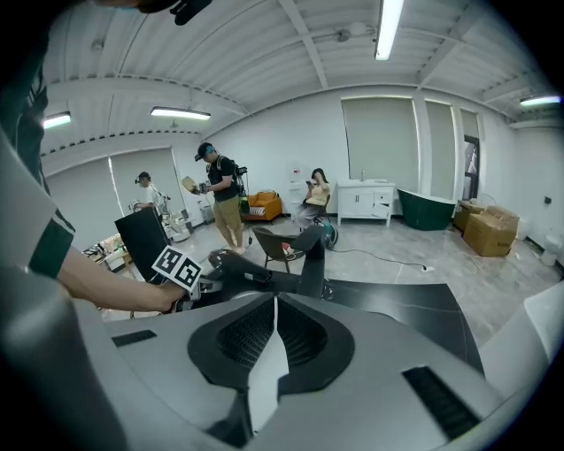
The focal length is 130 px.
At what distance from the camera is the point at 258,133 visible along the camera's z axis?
2.777 meters

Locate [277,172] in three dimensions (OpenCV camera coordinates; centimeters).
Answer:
(-10.1, -122.3, 298.9)

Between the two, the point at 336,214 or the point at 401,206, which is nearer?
the point at 401,206

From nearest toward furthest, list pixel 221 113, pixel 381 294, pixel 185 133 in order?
pixel 381 294
pixel 221 113
pixel 185 133

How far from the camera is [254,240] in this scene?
2.350m

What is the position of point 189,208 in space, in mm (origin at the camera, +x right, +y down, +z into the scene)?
(-2660, -499, 3367)

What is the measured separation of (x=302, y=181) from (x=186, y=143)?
343.1 centimetres

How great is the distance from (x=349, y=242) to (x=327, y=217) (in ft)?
2.392

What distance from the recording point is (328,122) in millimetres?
2212

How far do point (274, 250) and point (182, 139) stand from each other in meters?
4.138

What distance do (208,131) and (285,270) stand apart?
4.174 metres

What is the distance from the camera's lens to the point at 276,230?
2.637 m

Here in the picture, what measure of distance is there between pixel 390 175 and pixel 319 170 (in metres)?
1.576

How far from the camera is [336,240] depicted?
1.676m

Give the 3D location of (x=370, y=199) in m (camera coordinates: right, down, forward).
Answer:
(1.533, -0.453, 2.066)

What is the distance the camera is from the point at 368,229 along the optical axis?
6.887ft

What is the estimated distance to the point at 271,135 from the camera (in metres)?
2.706

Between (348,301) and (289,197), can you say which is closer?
(348,301)

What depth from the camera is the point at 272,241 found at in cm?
103.3

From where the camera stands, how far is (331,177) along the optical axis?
2602mm

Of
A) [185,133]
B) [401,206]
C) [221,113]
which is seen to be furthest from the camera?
[185,133]

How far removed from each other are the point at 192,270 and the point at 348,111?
3305 millimetres

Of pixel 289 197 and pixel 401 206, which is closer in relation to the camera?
pixel 401 206
